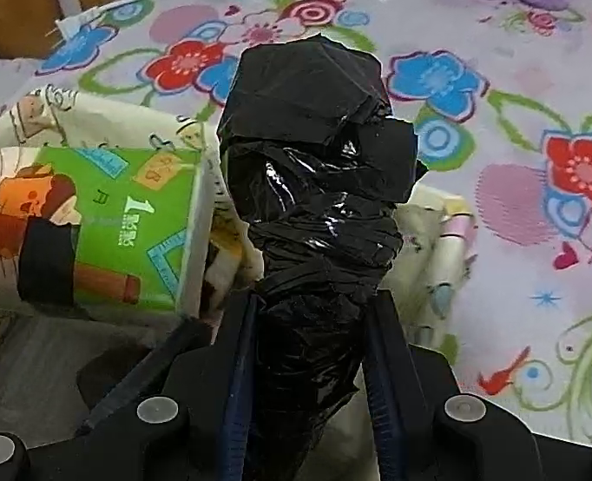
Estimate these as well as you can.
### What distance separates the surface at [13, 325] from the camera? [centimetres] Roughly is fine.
24

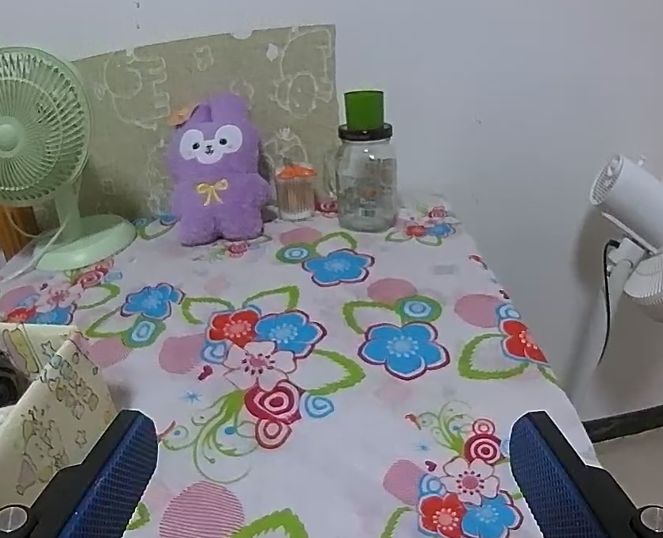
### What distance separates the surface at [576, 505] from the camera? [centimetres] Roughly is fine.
8

